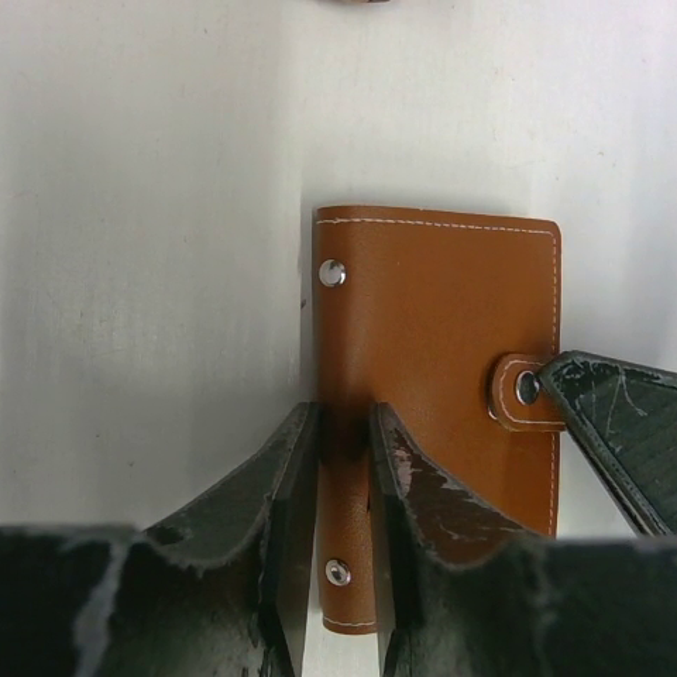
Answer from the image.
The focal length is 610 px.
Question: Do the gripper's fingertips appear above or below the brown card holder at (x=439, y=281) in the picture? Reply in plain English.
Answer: In the picture, the gripper's fingertips are below the brown card holder at (x=439, y=281).

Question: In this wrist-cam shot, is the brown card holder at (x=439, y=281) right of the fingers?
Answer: Yes.

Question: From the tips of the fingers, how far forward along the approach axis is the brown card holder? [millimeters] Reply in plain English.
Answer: About 27 mm, forward only.

